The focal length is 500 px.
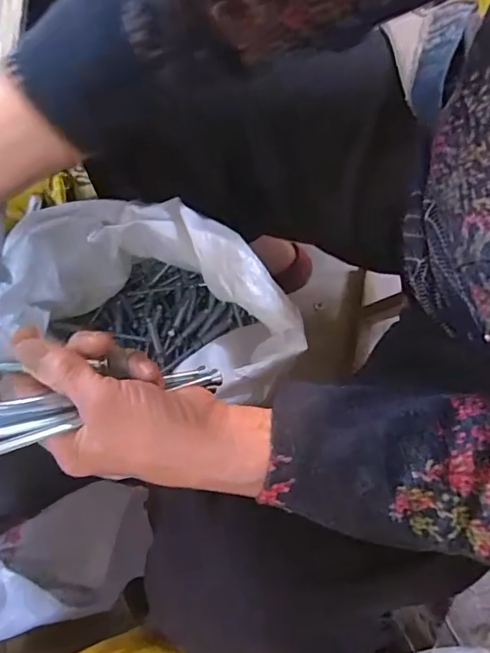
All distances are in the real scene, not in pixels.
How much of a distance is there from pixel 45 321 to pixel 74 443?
13.08 inches

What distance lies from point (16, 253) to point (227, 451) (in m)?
0.30

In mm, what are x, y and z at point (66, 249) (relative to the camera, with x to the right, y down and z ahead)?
(-199, -82, 550)

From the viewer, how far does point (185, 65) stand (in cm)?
28.2

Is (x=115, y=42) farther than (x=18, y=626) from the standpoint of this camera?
No

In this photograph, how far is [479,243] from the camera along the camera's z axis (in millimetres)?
262

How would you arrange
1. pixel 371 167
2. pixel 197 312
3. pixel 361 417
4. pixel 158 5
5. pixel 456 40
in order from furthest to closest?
1. pixel 197 312
2. pixel 371 167
3. pixel 456 40
4. pixel 361 417
5. pixel 158 5

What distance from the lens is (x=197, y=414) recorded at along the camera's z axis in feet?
0.86

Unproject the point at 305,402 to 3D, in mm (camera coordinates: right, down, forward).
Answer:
(36, 48, 304)

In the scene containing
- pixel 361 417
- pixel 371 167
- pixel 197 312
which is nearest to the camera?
pixel 361 417

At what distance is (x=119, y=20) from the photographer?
10.27 inches

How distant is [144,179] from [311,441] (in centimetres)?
29.0

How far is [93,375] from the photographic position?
0.858 ft

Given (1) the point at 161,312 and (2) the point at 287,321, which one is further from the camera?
(1) the point at 161,312

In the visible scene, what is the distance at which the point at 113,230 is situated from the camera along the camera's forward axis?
18.98 inches

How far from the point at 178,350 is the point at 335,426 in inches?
14.39

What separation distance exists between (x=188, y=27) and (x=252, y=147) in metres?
0.17

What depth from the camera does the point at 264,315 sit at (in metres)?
0.45

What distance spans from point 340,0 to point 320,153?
0.616ft

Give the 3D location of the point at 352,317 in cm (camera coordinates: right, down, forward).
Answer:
(15.7, -0.8, 75.8)

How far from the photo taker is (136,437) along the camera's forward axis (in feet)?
0.81

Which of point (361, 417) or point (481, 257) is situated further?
point (361, 417)

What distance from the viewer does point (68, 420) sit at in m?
0.27
